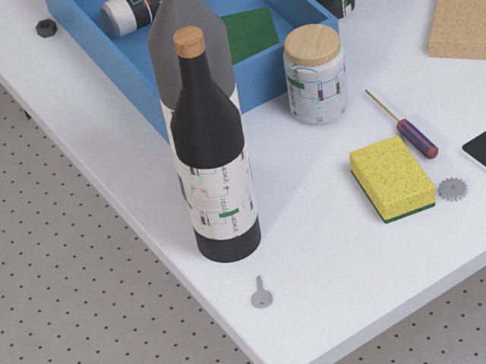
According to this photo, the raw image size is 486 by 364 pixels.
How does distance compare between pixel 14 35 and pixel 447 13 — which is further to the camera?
pixel 14 35

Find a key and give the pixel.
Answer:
[261,296]

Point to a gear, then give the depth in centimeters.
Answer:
[452, 189], 147.2 centimeters

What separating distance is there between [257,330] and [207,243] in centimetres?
12.3

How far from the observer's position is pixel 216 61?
136.7 centimetres

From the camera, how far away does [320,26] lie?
1.559m

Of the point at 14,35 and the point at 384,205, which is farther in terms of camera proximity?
the point at 14,35

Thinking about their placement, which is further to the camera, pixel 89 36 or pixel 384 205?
pixel 89 36

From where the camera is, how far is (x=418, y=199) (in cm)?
144.7

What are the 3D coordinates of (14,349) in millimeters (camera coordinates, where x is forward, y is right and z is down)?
(2238, -406, 297)

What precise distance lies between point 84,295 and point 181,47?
1126mm

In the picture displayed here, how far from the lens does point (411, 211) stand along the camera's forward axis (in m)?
1.459

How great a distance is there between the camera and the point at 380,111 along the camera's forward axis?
62.92 inches

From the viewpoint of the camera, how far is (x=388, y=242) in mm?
1437

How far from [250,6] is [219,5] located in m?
0.046

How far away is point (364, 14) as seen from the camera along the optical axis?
1744 millimetres

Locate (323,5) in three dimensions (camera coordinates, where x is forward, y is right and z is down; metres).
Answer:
(1.722, 0.109, -0.241)

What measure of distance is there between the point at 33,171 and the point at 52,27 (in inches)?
31.99

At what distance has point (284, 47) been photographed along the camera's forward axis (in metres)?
1.547
